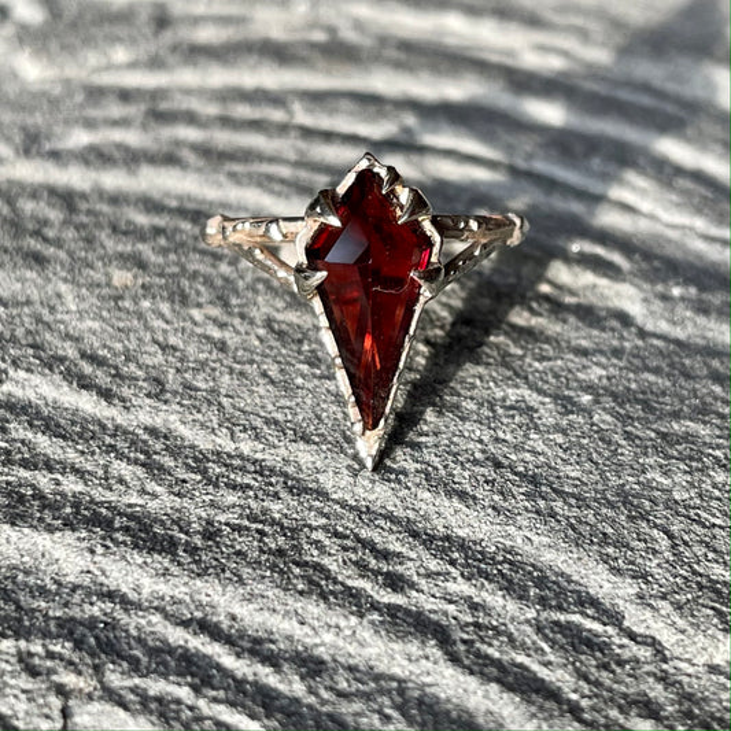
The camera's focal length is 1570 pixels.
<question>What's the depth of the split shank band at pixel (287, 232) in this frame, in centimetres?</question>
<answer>9.4</answer>
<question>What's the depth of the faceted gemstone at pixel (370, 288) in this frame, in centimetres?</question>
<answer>9.4</answer>
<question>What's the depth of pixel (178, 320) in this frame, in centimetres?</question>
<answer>10.1</answer>
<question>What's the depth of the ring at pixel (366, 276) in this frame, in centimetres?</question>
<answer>9.4</answer>
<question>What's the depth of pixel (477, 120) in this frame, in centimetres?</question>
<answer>12.0</answer>
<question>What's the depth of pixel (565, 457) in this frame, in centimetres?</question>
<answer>9.3</answer>
